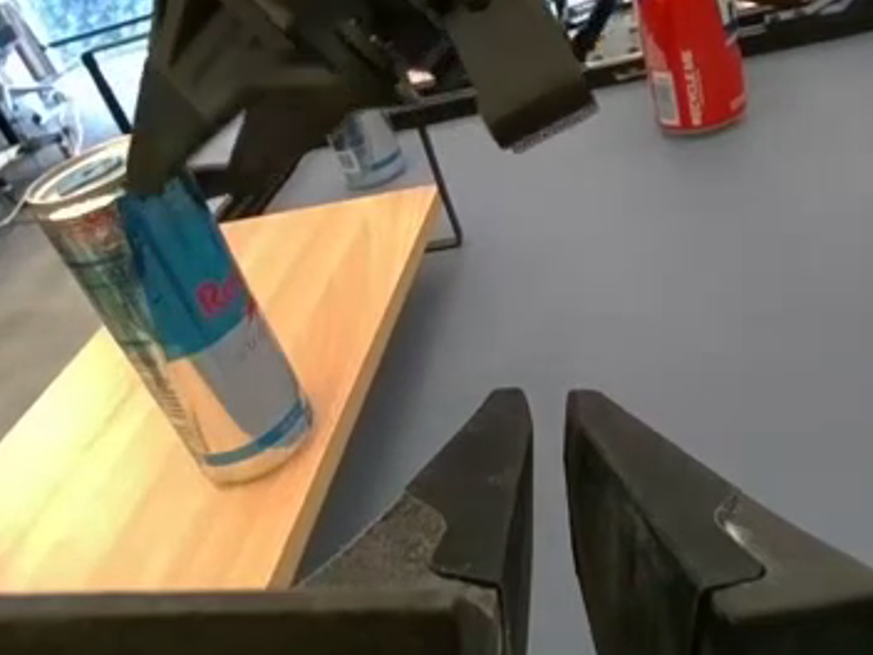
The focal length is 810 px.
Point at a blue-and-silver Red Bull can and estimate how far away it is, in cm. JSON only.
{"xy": [142, 244], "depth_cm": 27.6}
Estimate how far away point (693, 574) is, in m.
0.060
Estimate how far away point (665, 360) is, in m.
0.389
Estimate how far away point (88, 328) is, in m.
2.499
